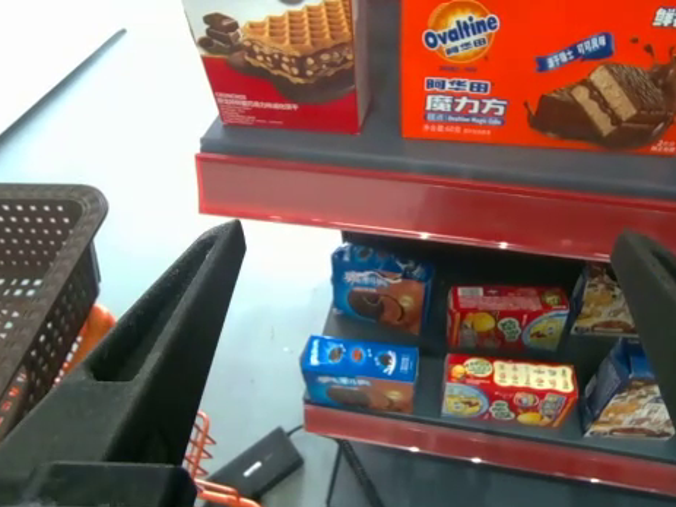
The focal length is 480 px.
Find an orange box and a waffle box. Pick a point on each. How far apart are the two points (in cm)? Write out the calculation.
Orange box: at (559, 73), depth ≈ 26.4 cm
Waffle box: at (281, 48), depth ≈ 27.9 cm
Difference across the image ≈ 16.0 cm
Depth difference = 27.9 - 26.4 = 1.5 cm
Distance = √(difference across the image² + depth difference²) = √(16.0² + 1.5²) = 16.1 cm
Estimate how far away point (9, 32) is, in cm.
218.6
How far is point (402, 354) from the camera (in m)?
0.574
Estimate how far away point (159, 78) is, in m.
2.315
